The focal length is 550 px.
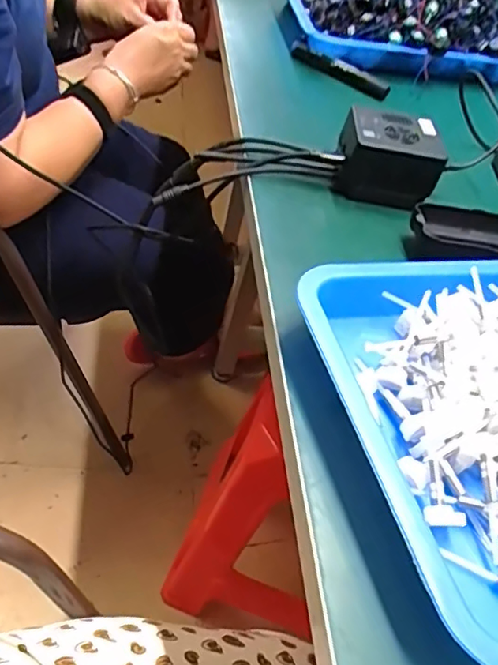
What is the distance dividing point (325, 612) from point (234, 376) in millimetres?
1089

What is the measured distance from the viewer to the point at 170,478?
1095mm

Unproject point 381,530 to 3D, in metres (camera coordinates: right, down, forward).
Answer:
(0.068, 0.103, 0.288)

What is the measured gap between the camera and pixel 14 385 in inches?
47.51

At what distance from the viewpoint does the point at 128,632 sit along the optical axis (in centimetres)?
43.2

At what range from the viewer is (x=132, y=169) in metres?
1.10

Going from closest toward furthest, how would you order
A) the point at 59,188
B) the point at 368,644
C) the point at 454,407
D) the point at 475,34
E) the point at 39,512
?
the point at 368,644 < the point at 454,407 < the point at 59,188 < the point at 475,34 < the point at 39,512

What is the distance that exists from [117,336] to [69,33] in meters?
0.63

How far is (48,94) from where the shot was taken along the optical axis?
0.76m

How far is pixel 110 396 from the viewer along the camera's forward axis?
1.31m

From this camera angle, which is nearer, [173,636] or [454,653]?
[454,653]

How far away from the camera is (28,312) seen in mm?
819

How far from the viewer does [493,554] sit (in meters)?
0.29

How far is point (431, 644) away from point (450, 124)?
548mm

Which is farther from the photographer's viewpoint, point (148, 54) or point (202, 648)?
point (148, 54)

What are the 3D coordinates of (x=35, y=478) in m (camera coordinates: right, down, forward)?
(-0.428, 0.292, 1.041)

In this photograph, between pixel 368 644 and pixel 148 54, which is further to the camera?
pixel 148 54

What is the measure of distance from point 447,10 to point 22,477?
3.238 ft

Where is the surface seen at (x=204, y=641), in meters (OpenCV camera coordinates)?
(-0.037, 0.270, 0.450)

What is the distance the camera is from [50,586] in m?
0.44

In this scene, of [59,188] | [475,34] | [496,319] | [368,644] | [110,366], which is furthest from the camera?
[110,366]

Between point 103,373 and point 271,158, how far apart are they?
3.013 ft
